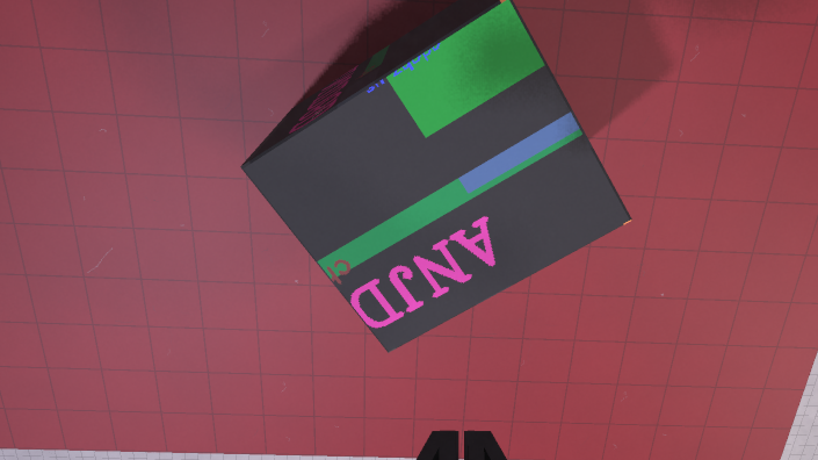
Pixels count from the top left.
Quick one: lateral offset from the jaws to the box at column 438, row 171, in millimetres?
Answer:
7 left
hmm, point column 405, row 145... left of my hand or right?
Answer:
left
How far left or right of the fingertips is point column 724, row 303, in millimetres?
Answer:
126 right
